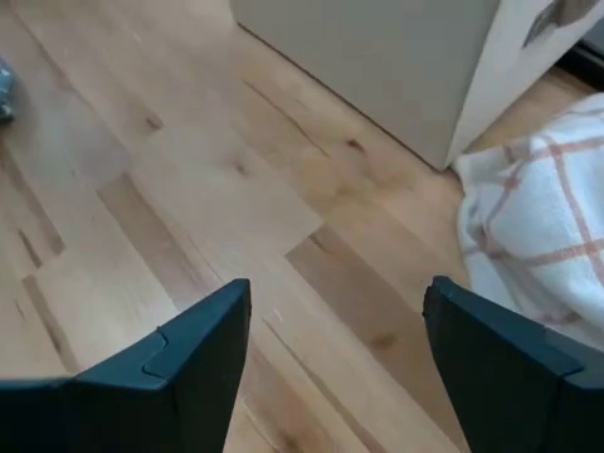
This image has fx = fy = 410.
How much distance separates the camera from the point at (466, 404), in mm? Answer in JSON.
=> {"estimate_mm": 84}
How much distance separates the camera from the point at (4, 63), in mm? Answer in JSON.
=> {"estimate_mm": 445}
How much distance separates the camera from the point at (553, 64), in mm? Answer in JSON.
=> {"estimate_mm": 391}
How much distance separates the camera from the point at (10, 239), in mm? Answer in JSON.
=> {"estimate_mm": 345}
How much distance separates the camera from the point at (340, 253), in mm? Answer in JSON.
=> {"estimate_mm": 318}
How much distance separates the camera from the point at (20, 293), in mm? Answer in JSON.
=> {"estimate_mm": 321}
